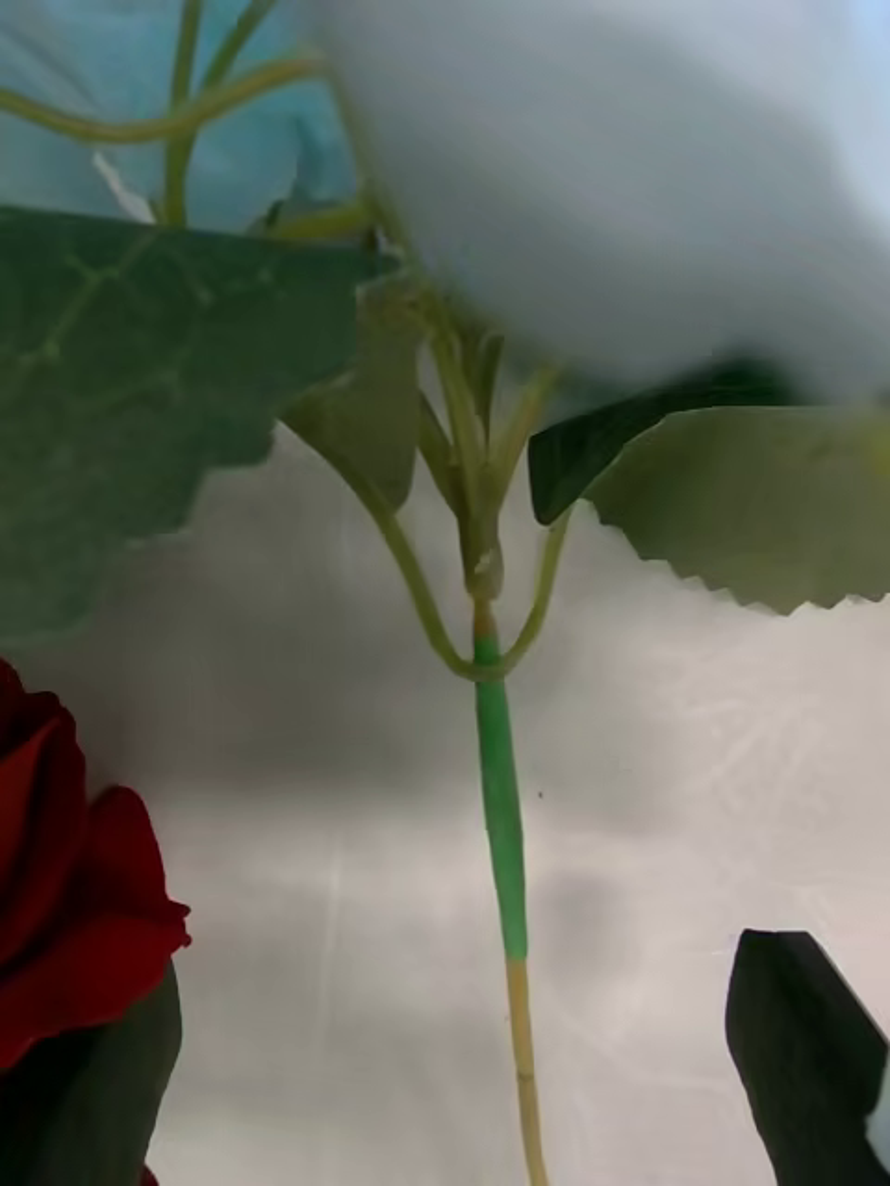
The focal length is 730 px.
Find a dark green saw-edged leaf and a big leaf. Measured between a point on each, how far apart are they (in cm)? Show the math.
Dark green saw-edged leaf: pixel (564, 464), depth ≈ 10.6 cm
Big leaf: pixel (777, 508), depth ≈ 11.1 cm
Gap across the image ≈ 3.4 cm
Depth gap = 11.1 - 10.6 = 0.5 cm
Straight-line distance = √(gap across the image² + depth gap²) = √(3.4² + 0.5²) = 3.4 cm
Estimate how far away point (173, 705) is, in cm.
11.8
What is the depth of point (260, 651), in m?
0.116
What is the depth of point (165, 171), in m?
0.101
